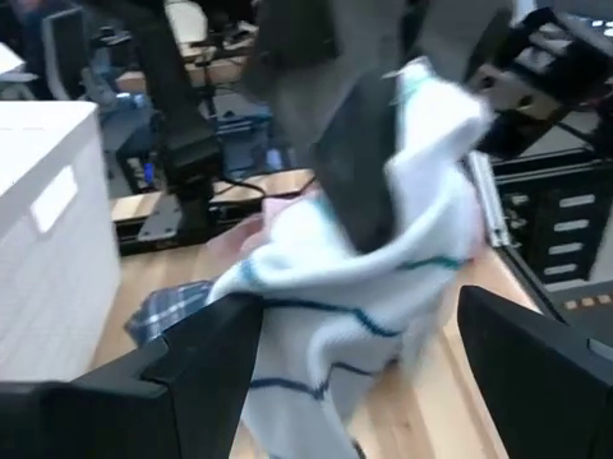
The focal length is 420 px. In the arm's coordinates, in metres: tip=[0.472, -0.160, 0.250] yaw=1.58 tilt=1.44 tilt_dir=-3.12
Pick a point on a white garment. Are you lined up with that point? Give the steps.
White garment: at (350, 319)
Spot straight below the gripper: (362, 305)
Gap right in the picture ≈ -0.003 m
Gap up in the picture ≈ -0.018 m
Picture right, in the arm's axes = (cos(yaw), sin(yaw)) = (cos(1.58), sin(1.58)) = (-0.009, 1.000)
Picture up, in the arm's axes = (-sin(yaw), cos(yaw)) = (-1.000, -0.009)
Move = gap right × picture right + gap up × picture up = -0.003 × (-0.009, 1.000) + (-0.018) × (-1.000, -0.009) = (0.018, -0.003) m
Target = tip + move = (0.472, -0.160) + (0.018, -0.003) = (0.490, -0.163) m
Length of the move = √(0.018² + (-0.003)²) = 0.018 m
Lined up (within 0.02 m)? 0.018 < 0.02, so yes
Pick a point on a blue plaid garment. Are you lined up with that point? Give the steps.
Blue plaid garment: at (171, 304)
Spot straight below the gripper: (362, 305)
Gap right in the picture ≈ -0.151 m
Gap up in the picture ≈ 0.184 m
Picture right, in the arm's axes = (cos(yaw), sin(yaw)) = (cos(1.58), sin(1.58)) = (-0.009, 1.000)
Picture up, in the arm's axes = (-sin(yaw), cos(yaw)) = (-1.000, -0.009)
Move = gap right × picture right + gap up × picture up = -0.151 × (-0.009, 1.000) + 0.184 × (-1.000, -0.009) = (-0.183, -0.153) m
Target = tip + move = (0.472, -0.160) + (-0.183, -0.153) = (0.289, -0.313) m
Length of the move = √((-0.183)² + (-0.153)²) = 0.239 m
Lined up (within 0.02 m)? 0.239 ≥ 0.02, so no
